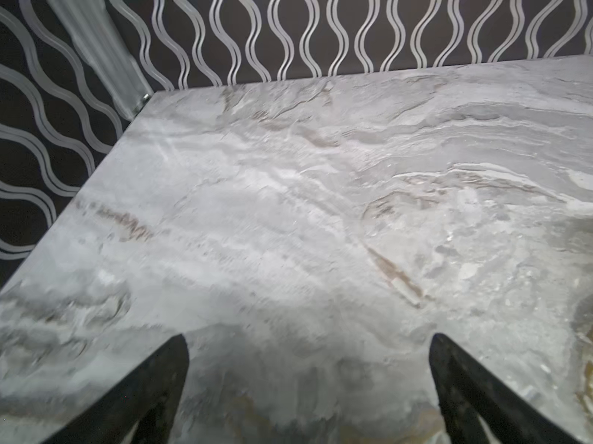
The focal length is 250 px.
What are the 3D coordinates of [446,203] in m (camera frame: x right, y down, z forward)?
(0.123, -0.014, 0.196)

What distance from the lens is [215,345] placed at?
0.156 m

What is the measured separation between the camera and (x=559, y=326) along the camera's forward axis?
0.133m

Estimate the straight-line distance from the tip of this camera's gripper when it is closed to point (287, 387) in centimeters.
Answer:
5.6

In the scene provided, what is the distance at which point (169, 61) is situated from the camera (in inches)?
15.79

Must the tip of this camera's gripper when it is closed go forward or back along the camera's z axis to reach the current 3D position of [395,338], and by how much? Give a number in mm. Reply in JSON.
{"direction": "forward", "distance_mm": 48}

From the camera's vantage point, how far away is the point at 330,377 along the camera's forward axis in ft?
0.450

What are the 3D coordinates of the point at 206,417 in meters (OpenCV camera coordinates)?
(-0.046, 0.095, 0.136)

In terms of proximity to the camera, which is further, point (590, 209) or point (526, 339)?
point (590, 209)

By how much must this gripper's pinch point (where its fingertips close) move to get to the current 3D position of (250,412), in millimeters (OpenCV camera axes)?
(-29, 45, 39)

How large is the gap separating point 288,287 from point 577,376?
160 mm

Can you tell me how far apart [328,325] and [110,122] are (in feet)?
1.443

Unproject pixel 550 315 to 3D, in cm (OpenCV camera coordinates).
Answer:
(14.9, 5.1, 13.7)

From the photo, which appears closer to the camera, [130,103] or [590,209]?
[590,209]

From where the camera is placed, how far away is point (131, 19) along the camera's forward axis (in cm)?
36.6

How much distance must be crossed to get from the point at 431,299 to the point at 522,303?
0.052 meters

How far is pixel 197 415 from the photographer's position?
137 millimetres

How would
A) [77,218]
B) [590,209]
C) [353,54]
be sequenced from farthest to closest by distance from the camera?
[353,54] > [77,218] > [590,209]

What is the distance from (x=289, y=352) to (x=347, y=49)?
39.5 centimetres

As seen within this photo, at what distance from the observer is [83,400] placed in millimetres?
149

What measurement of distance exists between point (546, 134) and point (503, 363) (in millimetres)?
230

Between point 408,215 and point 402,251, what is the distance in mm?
34

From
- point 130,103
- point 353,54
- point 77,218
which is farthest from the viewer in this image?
point 130,103

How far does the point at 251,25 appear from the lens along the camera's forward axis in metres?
0.359

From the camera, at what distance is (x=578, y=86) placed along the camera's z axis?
0.269m

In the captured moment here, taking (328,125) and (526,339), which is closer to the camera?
(526,339)

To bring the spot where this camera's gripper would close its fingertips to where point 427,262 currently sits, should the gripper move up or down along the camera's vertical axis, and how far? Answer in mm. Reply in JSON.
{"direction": "up", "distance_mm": 22}
